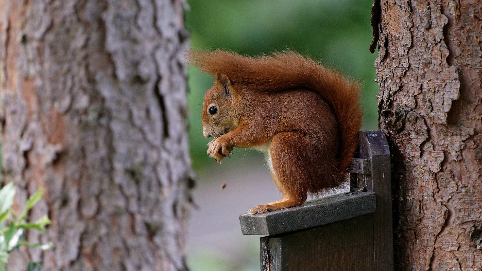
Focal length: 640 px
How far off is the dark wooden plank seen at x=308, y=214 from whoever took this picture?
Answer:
24.3 inches
